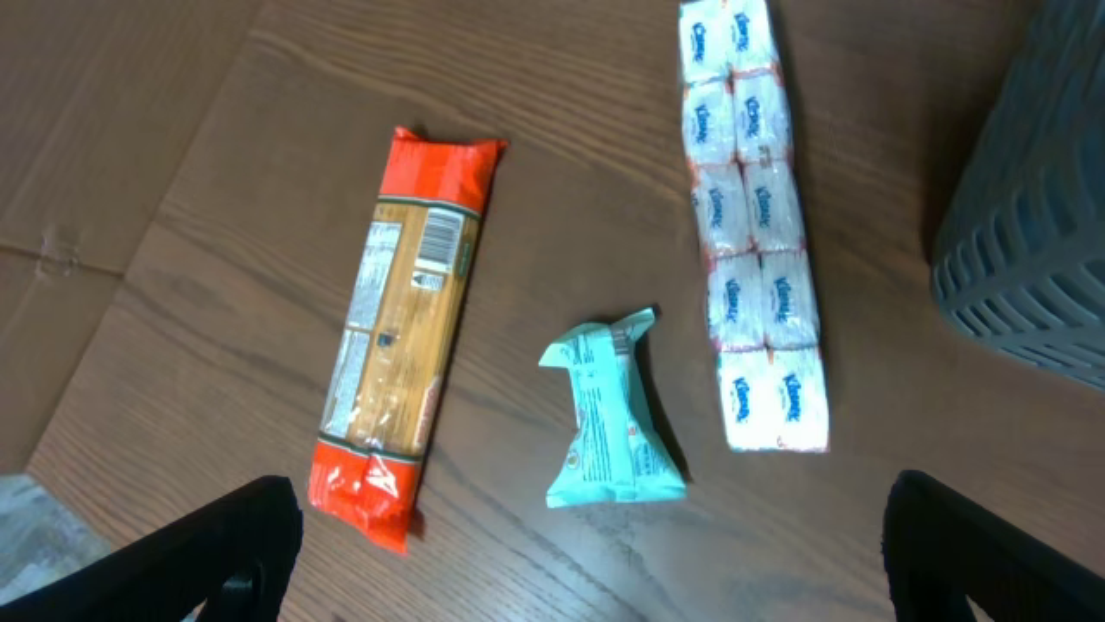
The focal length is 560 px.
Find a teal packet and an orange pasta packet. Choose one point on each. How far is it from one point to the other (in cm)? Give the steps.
Teal packet: pixel (618, 467), depth ≈ 34.1 cm
Orange pasta packet: pixel (423, 230), depth ≈ 40.4 cm
Gap across the image ≈ 20.3 cm
Depth gap = 40.4 − 34.1 = 6.3 cm
Total distance = √(gap across the image² + depth gap²) = √(20.3² + 6.3²) = 21.3 cm
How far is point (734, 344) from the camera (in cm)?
30.1
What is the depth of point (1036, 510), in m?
0.31
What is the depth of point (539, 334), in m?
0.41
